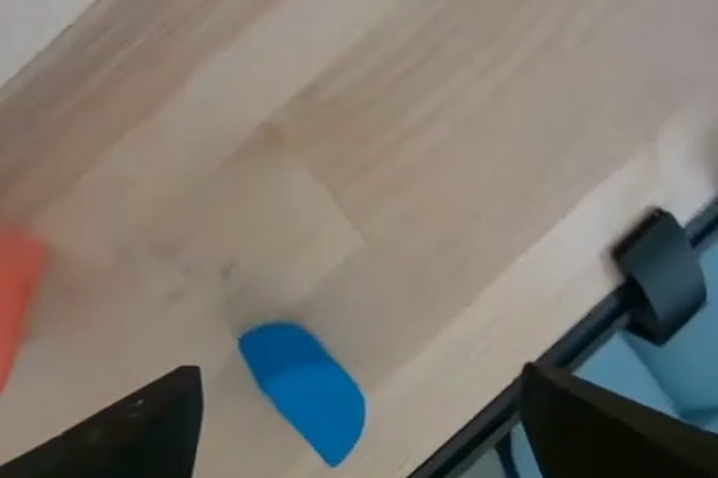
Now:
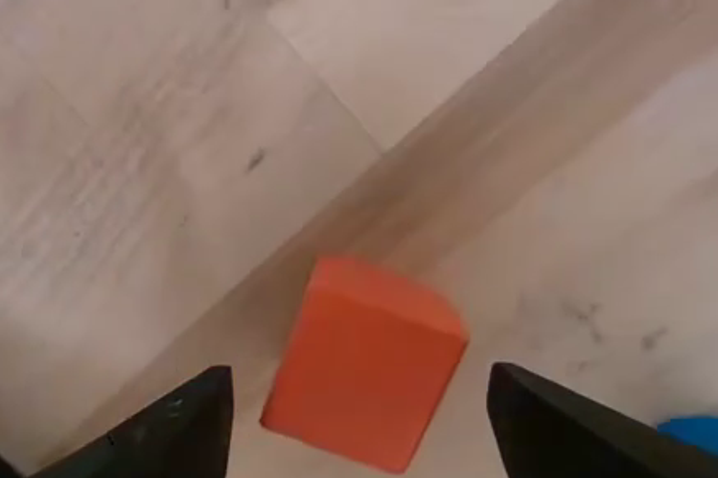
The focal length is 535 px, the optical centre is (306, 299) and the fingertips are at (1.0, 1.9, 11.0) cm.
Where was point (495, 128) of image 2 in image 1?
[57, 107]
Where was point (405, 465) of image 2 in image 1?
[1, 385]
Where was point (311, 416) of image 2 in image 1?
out of view
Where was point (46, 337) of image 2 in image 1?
out of view
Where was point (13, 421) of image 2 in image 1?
out of view
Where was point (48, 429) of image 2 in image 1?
out of view
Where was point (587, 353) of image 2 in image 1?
[179, 283]
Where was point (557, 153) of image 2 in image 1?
[118, 127]
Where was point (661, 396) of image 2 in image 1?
[242, 311]
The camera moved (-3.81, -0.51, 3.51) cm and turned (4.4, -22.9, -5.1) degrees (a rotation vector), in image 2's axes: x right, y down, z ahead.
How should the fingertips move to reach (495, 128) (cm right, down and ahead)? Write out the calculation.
In image 1: (57, 107)
Lens distortion: small
Corrected for the turn = (57, 107) rotated by (-4.4, 22.9, 5.1) degrees = (303, 157)
Disparity in x = 303 - 495 = -192 px
Pixels from centre = 303 - 306 = -3 px
Depth = (focal length * move right - pixels from centre * move ahead) / disparity = (535 * (-3.81) - (-3) * 3.51) / (-192) = (-2038.35 - (-10.53)) / (-192) = -2027.82 / (-192) = 10.6 cm
Right of the camera = (x - centre x) * depth / focal length = (495 - 306) * 10.6 / 535 = 3.7 cm
Down from the camera = (y - centre y) * depth / focal length = (128 - 299) * 10.6 / 535 = -3.4 cm
Offset = (right, down, depth) - fingertips = (3.7, -3.4, 10.6) - (1.0, 1.9, 11.0) = (2.7, -5.3, -0.4) cm
Between the fingers? no
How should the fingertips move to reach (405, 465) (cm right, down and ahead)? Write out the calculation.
In image 1: (1, 385)
Lens distortion: small
Corrected for the turn = (1, 385) rotated by (-4.4, 22.9, 5.1) degrees = (233, 399)
Disparity in x = 233 - 405 = -172 px
Pixels from centre = 233 - 306 = -73 px
Depth = (focal length * move right - pixels from centre * move ahead) / disparity = (535 * (-3.81) - (-73) * 3.51) / (-172) = (-2038.35 - (-256.23)) / (-172) = -1782.12 / (-172) = 10.4 cm
Right of the camera = (x - centre x) * depth / focal length = (405 - 306) * 10.4 / 535 = 1.9 cm
Down from the camera = (y - centre y) * depth / focal length = (465 - 299) * 10.4 / 535 = 3.2 cm
Offset = (right, down, depth) - fingertips = (1.9, 3.2, 10.4) - (1.0, 1.9, 11.0) = (0.9, 1.3, -0.6) cm
Between the fingers? maybe
